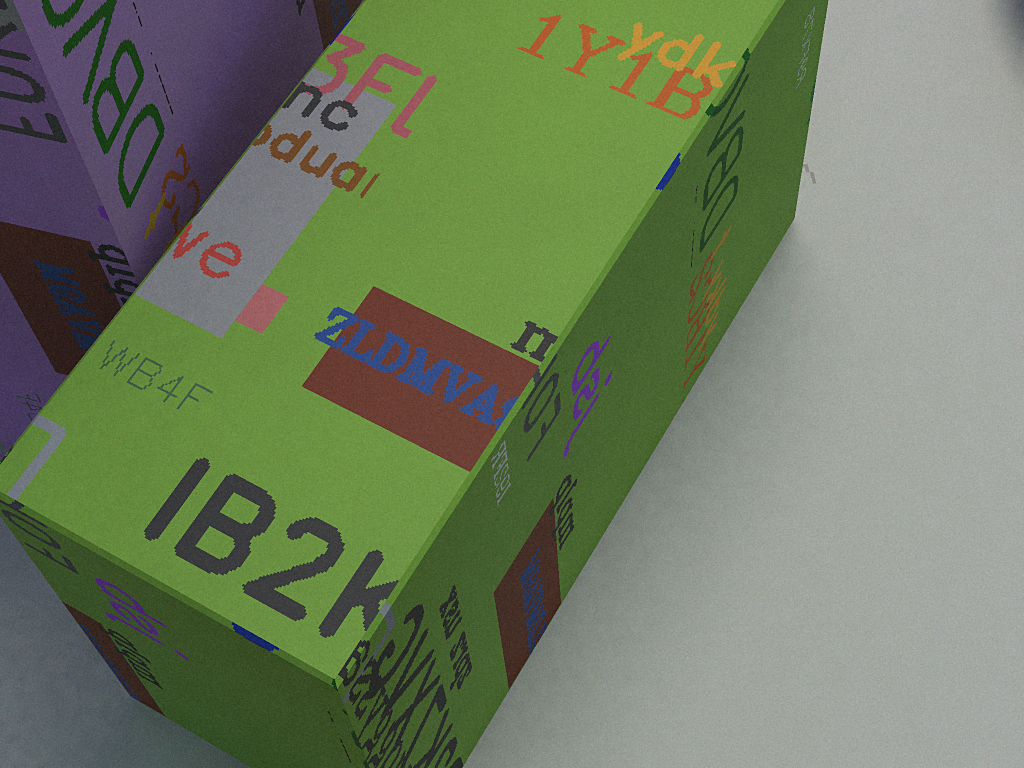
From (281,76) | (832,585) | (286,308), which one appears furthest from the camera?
(832,585)

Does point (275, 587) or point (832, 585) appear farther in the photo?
point (832, 585)

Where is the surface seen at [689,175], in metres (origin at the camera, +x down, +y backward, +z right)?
(-0.033, -0.284, 0.028)

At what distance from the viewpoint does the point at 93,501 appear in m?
0.251

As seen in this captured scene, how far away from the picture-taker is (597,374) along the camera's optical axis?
11.29 inches

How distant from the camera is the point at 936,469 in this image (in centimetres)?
34.8

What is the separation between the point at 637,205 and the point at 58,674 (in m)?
0.149

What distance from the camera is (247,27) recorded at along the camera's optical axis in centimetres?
29.5

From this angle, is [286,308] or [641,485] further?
[641,485]

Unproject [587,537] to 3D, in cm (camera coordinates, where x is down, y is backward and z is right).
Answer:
(2.9, -33.3, 1.4)

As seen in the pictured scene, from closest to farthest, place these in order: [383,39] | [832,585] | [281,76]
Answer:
[383,39], [281,76], [832,585]

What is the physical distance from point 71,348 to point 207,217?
4.5 centimetres

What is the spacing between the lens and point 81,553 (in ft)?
0.831

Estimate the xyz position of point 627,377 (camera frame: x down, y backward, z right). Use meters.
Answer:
(-0.001, -0.306, 0.020)

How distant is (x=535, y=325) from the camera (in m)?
0.261

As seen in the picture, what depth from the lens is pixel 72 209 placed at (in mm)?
259

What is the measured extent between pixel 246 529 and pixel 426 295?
0.045 m

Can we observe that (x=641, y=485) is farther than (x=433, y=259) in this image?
Yes

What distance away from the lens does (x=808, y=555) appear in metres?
0.341

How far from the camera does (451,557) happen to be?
10.15 inches

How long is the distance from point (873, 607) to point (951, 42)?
13.8 centimetres

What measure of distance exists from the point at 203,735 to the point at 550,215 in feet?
0.400

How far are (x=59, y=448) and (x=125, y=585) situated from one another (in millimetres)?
22
